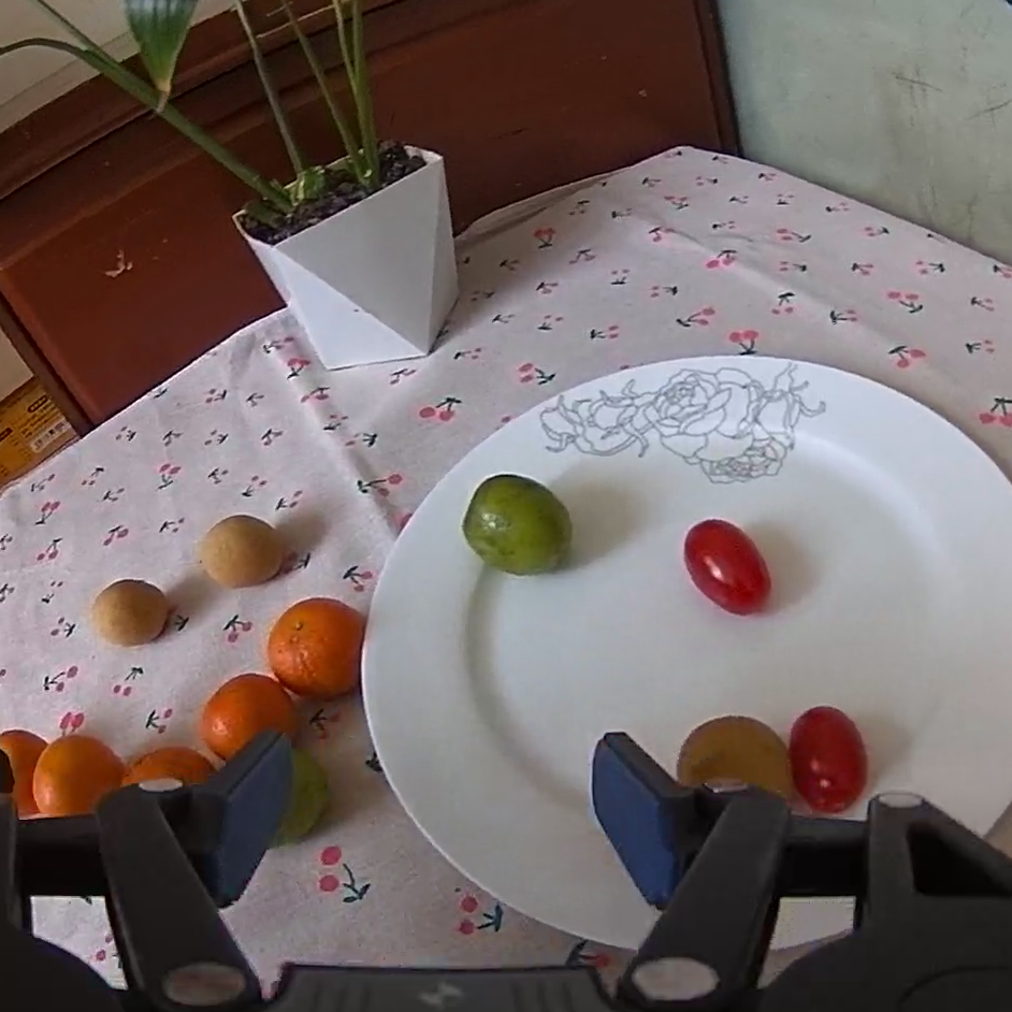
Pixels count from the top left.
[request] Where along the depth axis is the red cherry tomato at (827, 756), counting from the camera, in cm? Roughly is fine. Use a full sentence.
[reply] Measured from the camera, the red cherry tomato at (827, 756) is 16 centimeters away.
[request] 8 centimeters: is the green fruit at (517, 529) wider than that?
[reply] no
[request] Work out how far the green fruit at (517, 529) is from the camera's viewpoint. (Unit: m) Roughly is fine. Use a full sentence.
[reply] The distance between the lens and the green fruit at (517, 529) is 0.23 meters.
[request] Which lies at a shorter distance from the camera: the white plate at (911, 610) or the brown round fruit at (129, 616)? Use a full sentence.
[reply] Between the white plate at (911, 610) and the brown round fruit at (129, 616), the one closer to the camera is the white plate.
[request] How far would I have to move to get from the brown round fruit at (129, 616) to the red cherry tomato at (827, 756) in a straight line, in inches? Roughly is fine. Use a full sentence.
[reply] Measured point to point, the brown round fruit at (129, 616) and the red cherry tomato at (827, 756) are 9 inches apart.
